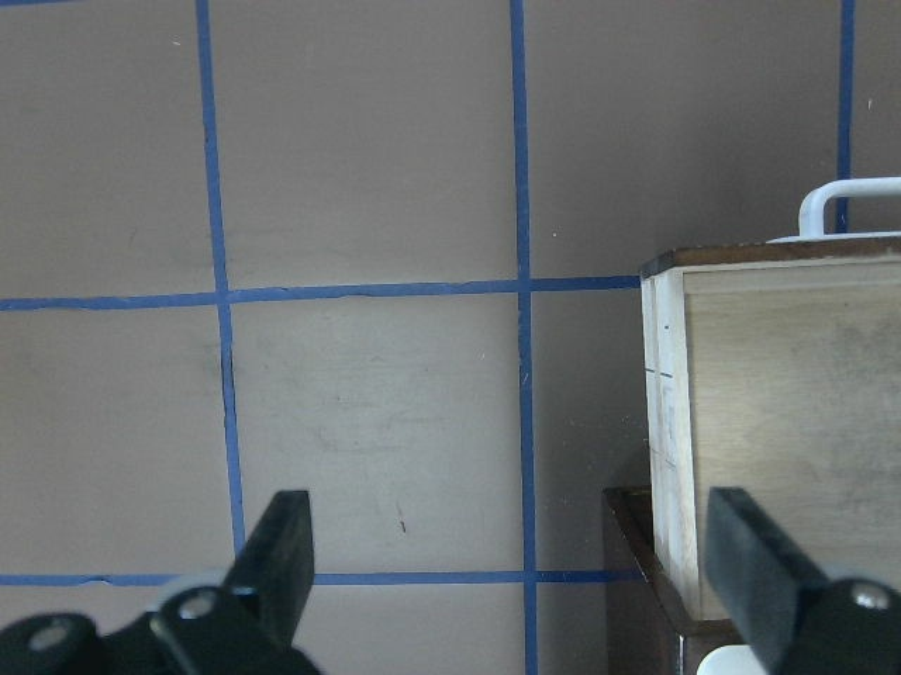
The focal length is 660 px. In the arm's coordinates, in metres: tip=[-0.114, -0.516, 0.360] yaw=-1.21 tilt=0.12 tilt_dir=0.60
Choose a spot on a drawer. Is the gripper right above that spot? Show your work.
Drawer: pixel (775, 423)
Spot straight below the gripper: (500, 343)
Offset right in the image ≈ 0.159 m
Offset up in the image ≈ -0.037 m
Image right, in the arm's axes = (cos(yaw), sin(yaw)) = (cos(-1.21), sin(-1.21)) = (0.353, -0.936)
Image up, in the arm's axes = (-sin(yaw), cos(yaw)) = (0.936, 0.353)
Move = offset right × image right + offset up × image up = 0.159 × (0.353, -0.936) + (-0.037) × (0.936, 0.353) = (0.021, -0.162) m
Goal = tip + move = (-0.114, -0.516) + (0.021, -0.162) = (-0.093, -0.678) m
Length of the move = √(0.021² + (-0.162)²) = 0.163 m
Lined up (within 0.02 m)? 0.163 ≥ 0.02, so no
